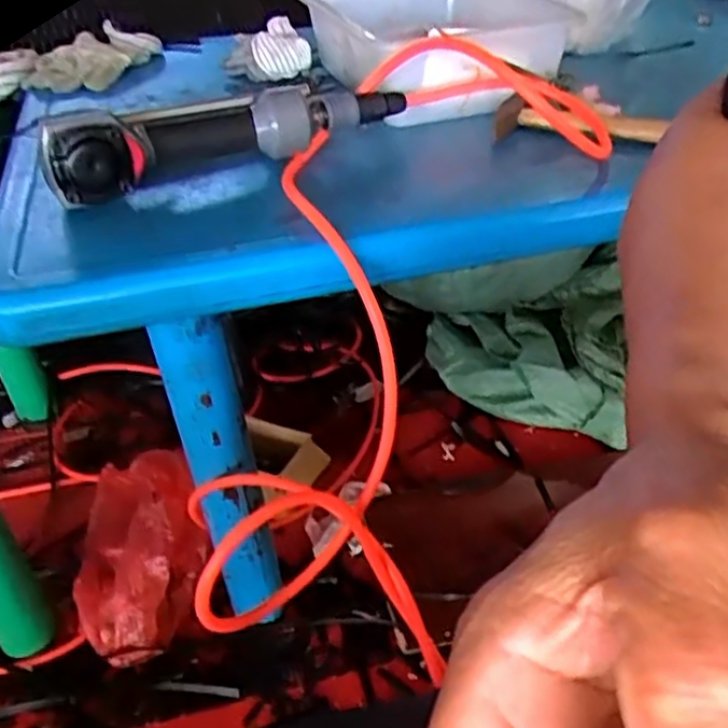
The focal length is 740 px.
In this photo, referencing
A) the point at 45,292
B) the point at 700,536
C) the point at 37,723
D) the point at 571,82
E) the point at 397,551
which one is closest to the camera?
the point at 700,536

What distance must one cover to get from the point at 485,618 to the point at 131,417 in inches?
42.73

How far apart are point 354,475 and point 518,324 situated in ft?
1.107

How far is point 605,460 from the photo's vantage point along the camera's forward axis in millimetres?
1056

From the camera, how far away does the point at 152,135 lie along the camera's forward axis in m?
0.562

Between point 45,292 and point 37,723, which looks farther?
point 37,723

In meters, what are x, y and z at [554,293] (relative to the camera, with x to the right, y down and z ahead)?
(0.290, -0.108, 1.130)

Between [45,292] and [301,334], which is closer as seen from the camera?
[45,292]

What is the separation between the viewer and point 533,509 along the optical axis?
97.2cm

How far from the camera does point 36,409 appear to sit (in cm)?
117.6

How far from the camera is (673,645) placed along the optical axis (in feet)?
0.412

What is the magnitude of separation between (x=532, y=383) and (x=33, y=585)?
0.682 m

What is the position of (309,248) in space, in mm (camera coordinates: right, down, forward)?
(-37, -78, 501)

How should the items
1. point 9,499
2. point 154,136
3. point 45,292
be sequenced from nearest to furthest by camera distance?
point 45,292
point 154,136
point 9,499

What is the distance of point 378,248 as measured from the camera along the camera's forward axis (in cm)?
50.4

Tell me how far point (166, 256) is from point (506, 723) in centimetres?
41.3

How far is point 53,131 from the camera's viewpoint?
0.499 meters

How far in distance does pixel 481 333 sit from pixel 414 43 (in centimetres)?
62.2

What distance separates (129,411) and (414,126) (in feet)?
2.334

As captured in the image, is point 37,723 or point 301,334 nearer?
point 37,723

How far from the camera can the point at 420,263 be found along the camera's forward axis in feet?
1.686

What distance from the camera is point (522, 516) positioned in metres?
0.961

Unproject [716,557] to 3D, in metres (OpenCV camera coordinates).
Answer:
(0.064, 0.035, 0.135)
